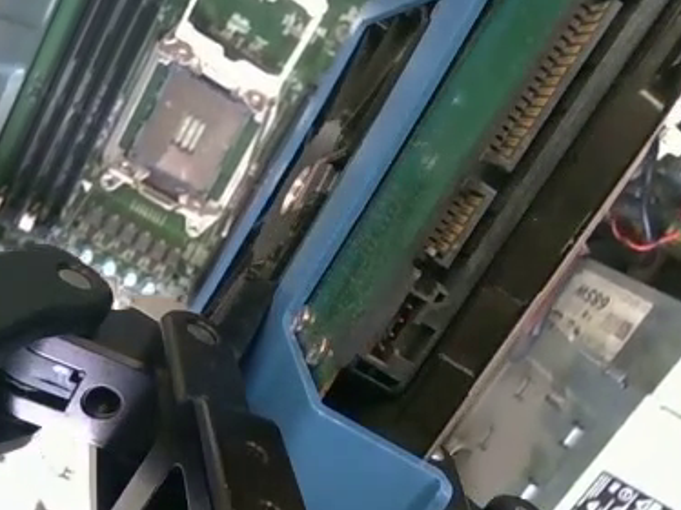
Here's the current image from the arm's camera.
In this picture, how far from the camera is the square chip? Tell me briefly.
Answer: I'd say 0.420 m.
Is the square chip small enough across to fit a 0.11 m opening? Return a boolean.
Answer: True
